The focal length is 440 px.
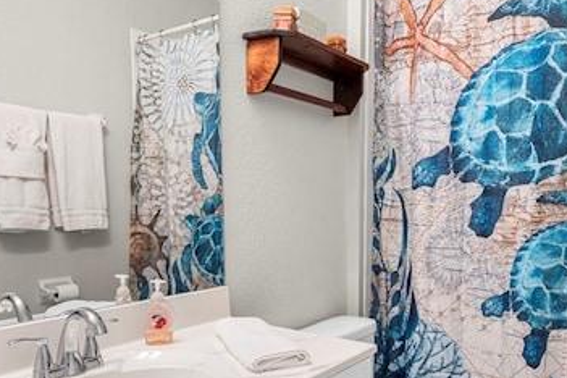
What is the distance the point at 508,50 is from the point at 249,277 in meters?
1.18

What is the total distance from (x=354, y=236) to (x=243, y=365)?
0.97 meters

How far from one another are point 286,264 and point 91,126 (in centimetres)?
76

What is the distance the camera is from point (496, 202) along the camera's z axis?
59.7 inches

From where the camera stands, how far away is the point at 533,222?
4.73 feet

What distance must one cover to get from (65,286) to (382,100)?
130cm

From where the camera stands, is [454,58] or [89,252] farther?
[454,58]

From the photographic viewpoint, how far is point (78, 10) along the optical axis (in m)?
1.07

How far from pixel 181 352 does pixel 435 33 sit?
1.41m

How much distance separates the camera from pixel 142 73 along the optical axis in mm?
1180

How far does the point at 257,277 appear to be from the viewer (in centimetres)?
144

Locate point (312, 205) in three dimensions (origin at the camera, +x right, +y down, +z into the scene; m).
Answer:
(0.12, 0.06, 1.66)

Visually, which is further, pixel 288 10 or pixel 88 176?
pixel 288 10

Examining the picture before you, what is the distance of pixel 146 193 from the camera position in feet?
3.95

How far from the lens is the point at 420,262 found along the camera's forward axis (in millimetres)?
1708

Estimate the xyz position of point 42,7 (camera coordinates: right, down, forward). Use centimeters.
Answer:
(-49, -38, 101)

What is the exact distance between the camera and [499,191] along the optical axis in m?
1.51

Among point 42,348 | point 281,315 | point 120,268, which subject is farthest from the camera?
point 281,315

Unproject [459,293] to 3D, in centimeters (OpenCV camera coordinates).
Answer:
(68, 40, 162)

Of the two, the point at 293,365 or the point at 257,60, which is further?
the point at 257,60

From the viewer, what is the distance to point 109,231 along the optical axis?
114cm

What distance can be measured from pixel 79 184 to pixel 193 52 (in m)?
0.47

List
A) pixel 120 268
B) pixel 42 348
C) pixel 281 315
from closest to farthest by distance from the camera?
1. pixel 42 348
2. pixel 120 268
3. pixel 281 315
